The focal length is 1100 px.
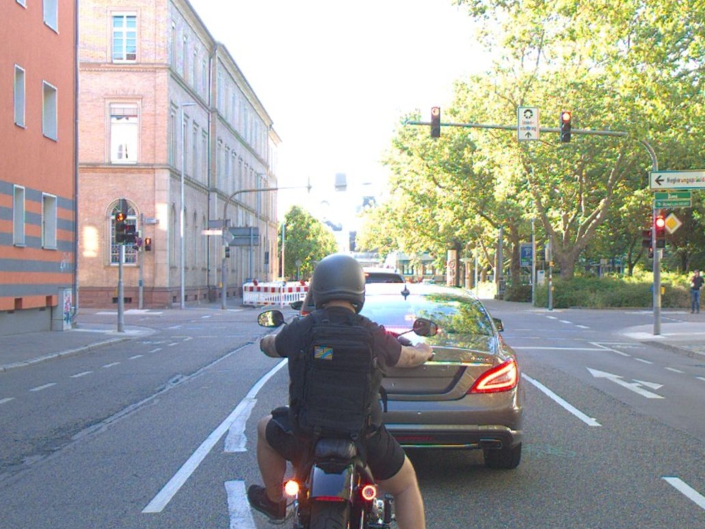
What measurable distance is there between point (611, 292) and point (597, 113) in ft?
27.6

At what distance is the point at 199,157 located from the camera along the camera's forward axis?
188ft

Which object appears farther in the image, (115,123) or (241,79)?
(241,79)

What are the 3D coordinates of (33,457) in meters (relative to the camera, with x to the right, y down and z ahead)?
(-2.79, 1.61, 9.69)

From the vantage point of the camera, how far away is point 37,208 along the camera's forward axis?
28.0 meters

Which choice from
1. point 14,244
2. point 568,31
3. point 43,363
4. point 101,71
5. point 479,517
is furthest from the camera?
point 101,71

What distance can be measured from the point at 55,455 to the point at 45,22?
2081cm

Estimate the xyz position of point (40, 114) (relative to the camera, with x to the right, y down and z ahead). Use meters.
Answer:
(-7.89, -3.62, 28.16)

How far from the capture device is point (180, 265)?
51.7m

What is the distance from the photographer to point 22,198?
27043mm

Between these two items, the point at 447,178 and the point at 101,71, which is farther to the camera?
the point at 447,178

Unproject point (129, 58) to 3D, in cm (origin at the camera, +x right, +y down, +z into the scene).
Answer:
(-1165, -1020, 5794)

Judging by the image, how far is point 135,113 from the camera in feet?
160

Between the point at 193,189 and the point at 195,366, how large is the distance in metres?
37.0

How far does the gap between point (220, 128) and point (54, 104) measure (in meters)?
33.4

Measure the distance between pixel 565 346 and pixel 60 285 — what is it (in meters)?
13.8

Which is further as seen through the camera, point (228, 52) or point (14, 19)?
point (228, 52)

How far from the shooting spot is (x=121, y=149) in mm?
49168

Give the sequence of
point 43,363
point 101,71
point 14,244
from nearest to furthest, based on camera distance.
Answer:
point 43,363 → point 14,244 → point 101,71

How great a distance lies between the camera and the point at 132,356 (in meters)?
21.7

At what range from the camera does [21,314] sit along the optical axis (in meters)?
27.3

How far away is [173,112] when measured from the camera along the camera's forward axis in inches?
1985

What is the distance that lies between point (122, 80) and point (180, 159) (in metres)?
4.68
